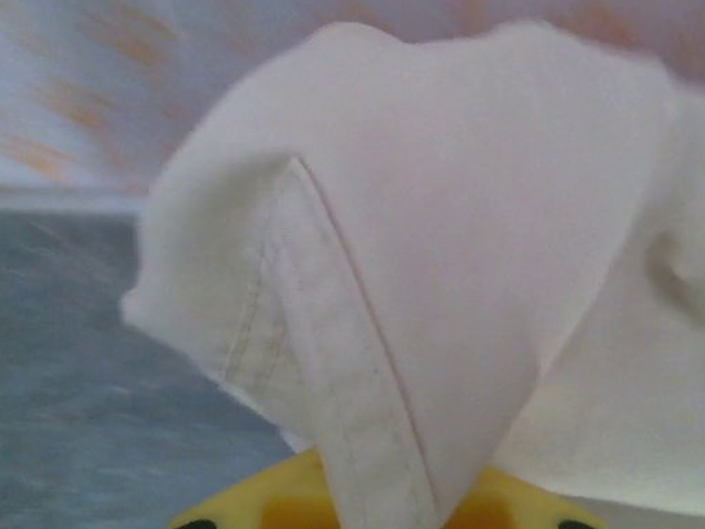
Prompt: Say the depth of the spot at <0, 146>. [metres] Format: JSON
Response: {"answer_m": 0.47}

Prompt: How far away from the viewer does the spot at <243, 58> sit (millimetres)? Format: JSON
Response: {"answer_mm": 359}

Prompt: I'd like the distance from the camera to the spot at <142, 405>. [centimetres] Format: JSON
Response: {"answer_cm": 40}

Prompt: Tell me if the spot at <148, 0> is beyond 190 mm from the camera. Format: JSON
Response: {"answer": true}

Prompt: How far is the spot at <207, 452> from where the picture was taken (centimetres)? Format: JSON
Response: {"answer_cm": 39}

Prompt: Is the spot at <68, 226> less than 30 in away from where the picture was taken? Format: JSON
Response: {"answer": true}

